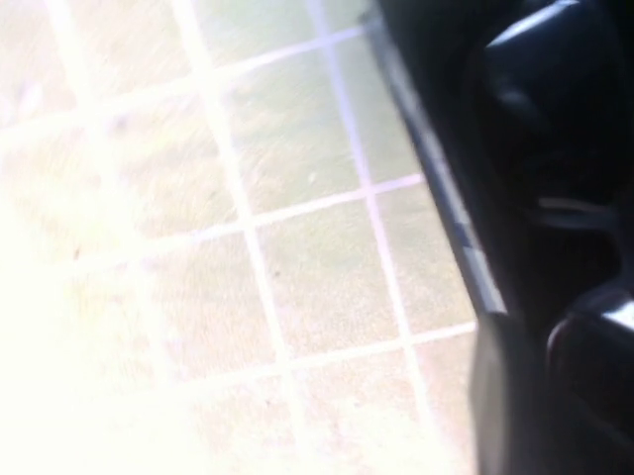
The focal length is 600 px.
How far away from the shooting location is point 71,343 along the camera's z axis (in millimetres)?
205

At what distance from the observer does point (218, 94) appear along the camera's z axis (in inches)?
7.57

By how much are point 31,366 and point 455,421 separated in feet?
0.469

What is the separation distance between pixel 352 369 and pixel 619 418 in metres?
0.101

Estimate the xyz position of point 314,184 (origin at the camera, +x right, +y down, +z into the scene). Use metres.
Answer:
(0.000, -0.021, 0.190)

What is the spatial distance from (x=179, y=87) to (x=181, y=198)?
35 millimetres

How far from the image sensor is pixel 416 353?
0.622 ft

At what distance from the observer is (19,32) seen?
0.657 feet

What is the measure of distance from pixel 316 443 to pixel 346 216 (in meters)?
0.075

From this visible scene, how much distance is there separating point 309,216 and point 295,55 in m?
0.050

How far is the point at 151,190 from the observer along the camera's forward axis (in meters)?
0.197

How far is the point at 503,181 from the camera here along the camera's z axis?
15.0 cm

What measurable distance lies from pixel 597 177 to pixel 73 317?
0.165 m

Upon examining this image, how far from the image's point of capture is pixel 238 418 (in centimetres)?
19.9

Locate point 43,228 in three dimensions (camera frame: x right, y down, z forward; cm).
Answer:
(-9.1, -0.7, 20.3)

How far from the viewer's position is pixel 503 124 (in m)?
0.149

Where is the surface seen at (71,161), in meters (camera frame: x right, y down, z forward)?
(-0.080, -0.029, 0.200)

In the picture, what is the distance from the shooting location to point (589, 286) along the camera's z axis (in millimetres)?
144
